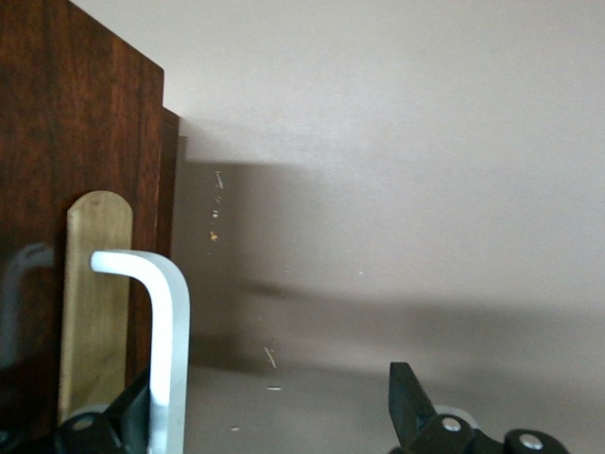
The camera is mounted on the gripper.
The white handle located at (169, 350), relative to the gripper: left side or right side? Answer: left
